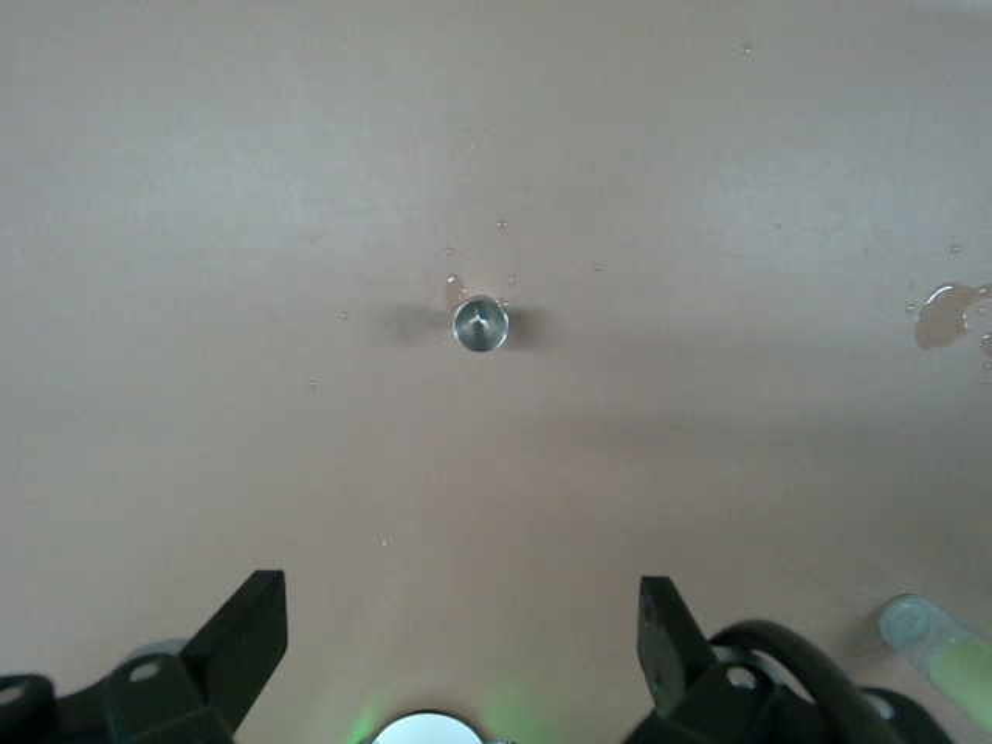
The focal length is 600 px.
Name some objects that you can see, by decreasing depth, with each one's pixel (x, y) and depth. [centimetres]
- green translucent tube: [947, 653], 65.2 cm
- small metal cup: [481, 323], 53.3 cm

